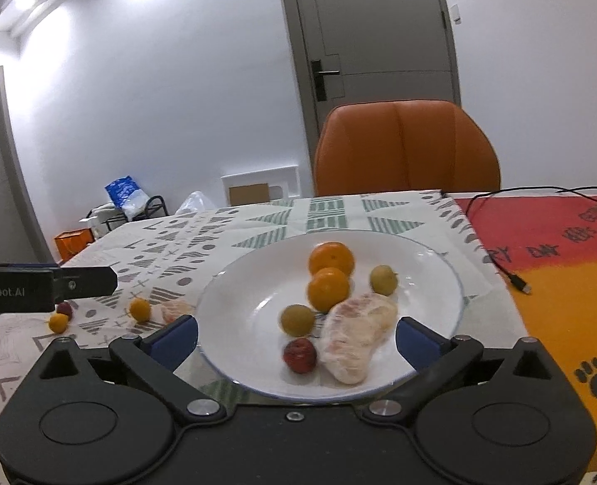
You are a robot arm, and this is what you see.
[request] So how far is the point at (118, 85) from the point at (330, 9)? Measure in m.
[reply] 1.40 m
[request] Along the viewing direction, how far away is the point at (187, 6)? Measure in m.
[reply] 1.34 m
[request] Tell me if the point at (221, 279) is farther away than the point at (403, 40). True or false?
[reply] false
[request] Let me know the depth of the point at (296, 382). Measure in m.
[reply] 0.19 m
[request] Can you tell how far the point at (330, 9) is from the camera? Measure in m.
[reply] 1.30 m
